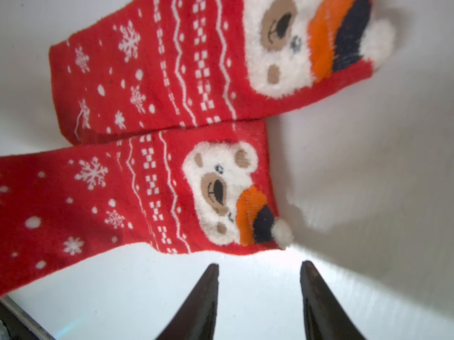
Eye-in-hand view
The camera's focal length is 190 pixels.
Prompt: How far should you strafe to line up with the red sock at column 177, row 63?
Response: Left: 4.4cm

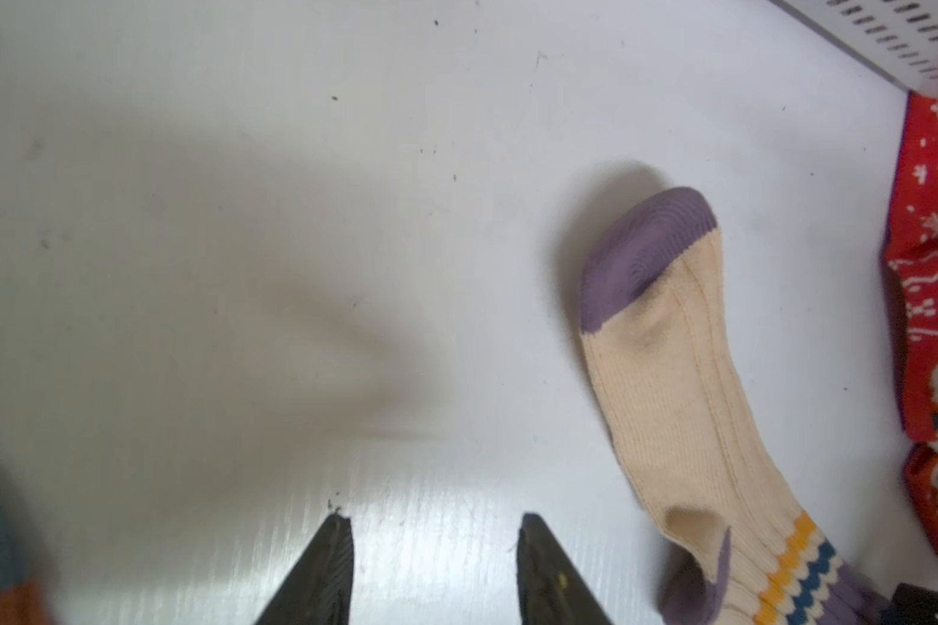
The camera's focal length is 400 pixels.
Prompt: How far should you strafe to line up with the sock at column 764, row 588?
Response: Right: 15.5cm

